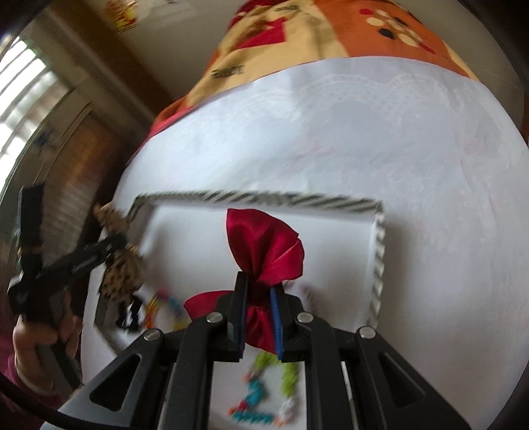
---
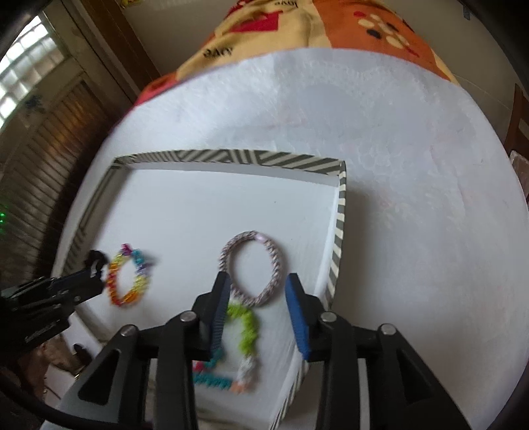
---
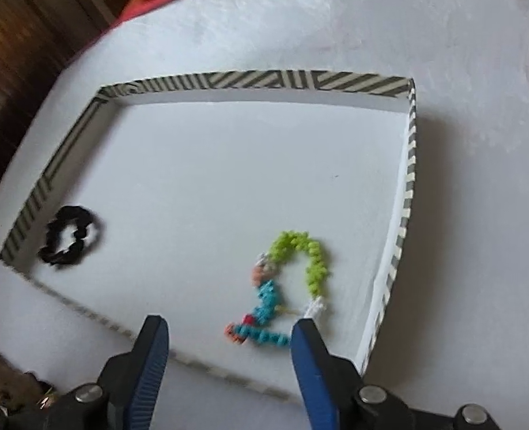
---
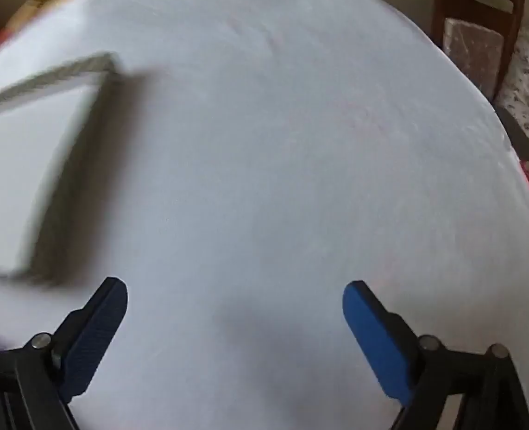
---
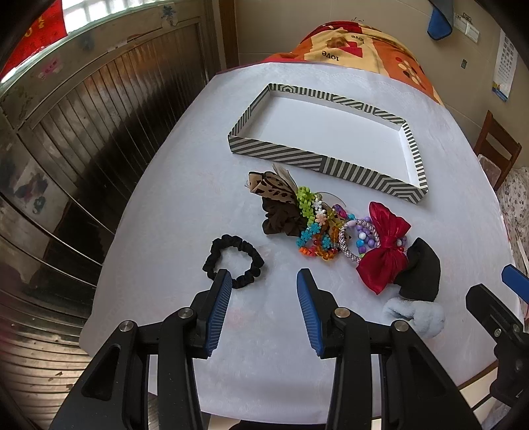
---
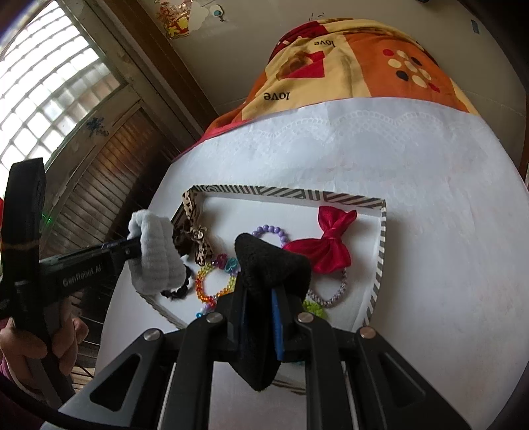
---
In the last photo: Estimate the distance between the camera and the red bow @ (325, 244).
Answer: roughly 8.6 inches
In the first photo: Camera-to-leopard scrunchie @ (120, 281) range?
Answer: roughly 7.3 inches
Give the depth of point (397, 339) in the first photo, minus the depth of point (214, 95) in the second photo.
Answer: -4.9 inches
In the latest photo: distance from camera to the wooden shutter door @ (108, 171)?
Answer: roughly 17.4 inches
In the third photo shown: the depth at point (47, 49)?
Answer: roughly 21.3 inches
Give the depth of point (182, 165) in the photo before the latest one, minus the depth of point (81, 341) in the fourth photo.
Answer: 9.5 inches
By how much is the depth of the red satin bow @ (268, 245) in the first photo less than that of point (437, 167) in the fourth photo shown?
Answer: 3.1 inches
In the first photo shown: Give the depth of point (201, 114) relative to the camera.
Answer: roughly 10.6 inches
